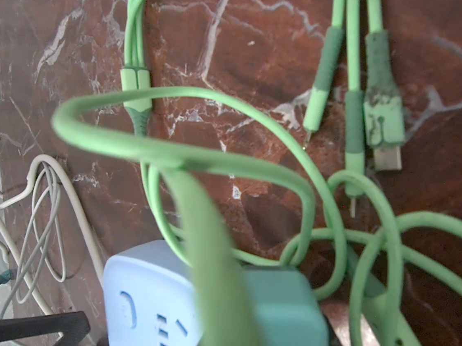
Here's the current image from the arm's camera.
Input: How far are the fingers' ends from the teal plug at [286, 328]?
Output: Estimated at 3.5 centimeters.
